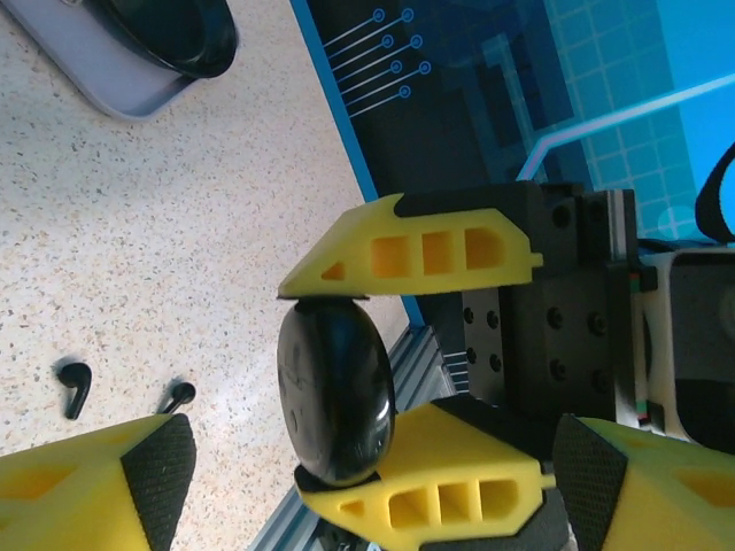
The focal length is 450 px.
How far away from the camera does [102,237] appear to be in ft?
0.994

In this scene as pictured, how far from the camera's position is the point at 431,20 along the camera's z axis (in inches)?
23.88

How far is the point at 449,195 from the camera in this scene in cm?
11.1

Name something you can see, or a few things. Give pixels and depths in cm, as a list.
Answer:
- round black charging case [335, 396]: 10.2 cm

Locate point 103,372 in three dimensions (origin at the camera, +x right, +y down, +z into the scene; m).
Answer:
(-0.168, 0.062, 0.283)

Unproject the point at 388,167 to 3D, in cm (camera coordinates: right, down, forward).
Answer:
(3.3, -16.8, 69.9)

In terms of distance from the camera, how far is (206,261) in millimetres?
377

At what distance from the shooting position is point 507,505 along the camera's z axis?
0.387ft

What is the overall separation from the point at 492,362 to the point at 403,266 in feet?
0.235

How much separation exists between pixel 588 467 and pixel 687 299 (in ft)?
0.179

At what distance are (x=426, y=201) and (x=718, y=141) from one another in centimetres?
60.0

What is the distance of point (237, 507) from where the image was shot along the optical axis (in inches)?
13.61

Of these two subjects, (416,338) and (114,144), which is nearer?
(114,144)

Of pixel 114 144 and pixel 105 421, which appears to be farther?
pixel 114 144

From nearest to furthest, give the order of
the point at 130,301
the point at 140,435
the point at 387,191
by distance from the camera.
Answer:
the point at 140,435 < the point at 130,301 < the point at 387,191

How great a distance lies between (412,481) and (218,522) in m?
0.279

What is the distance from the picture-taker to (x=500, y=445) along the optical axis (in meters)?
0.127

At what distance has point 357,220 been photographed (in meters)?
0.113
